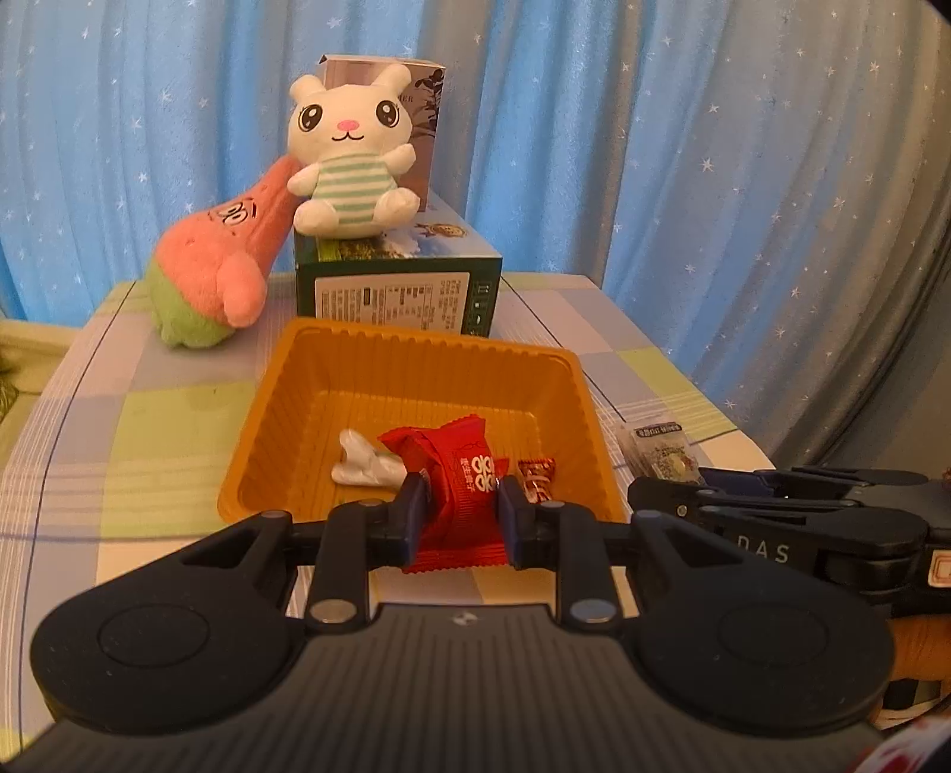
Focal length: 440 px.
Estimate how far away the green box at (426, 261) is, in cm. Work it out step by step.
Real size ≈ 20.6 cm
Opposite edges: (294, 247), (501, 269)
Apparent size = √((501 - 294)² + (269 - 247)²) = 208 px
Distance = focal length · real size / apparent size = 440 · 20.6 / 208 = 43.6 cm
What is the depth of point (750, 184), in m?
0.661
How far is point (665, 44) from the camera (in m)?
0.526
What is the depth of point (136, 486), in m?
0.292
